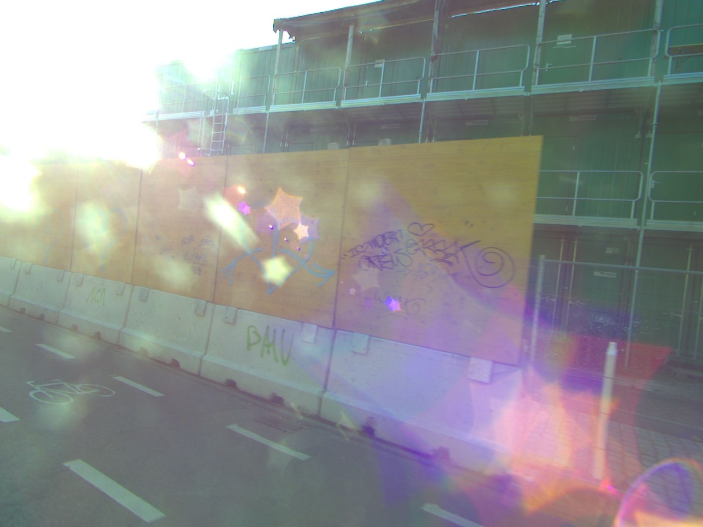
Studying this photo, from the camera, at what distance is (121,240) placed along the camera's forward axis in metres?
7.26

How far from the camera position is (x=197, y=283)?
20.4 ft

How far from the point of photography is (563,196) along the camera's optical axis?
430 inches

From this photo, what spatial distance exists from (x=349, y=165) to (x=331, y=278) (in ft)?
4.14

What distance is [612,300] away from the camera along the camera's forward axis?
410 inches

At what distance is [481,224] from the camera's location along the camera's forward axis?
425 cm

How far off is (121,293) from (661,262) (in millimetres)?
11208

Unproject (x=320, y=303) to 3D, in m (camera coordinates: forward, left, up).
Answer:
(5.13, 0.38, -0.46)

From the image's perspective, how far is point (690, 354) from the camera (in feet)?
32.0

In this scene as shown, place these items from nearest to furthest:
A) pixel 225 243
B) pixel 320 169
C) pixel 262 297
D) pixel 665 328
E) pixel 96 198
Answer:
1. pixel 320 169
2. pixel 262 297
3. pixel 225 243
4. pixel 96 198
5. pixel 665 328

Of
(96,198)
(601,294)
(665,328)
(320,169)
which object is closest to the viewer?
(320,169)

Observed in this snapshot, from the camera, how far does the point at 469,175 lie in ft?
14.2

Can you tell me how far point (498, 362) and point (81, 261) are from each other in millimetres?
7512

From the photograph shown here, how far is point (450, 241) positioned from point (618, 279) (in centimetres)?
794

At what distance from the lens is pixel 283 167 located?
5.48 meters

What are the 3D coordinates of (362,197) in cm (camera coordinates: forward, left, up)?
(487, -11, 71)

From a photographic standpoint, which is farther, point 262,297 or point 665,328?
point 665,328

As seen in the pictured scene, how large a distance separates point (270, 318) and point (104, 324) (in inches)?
142

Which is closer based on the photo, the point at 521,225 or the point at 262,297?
the point at 521,225

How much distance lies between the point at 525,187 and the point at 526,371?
1.64m

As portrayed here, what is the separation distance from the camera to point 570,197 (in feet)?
35.7

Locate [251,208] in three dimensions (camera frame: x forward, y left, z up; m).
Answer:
(5.76, 1.34, 0.70)

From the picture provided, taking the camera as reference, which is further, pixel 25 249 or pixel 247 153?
pixel 25 249
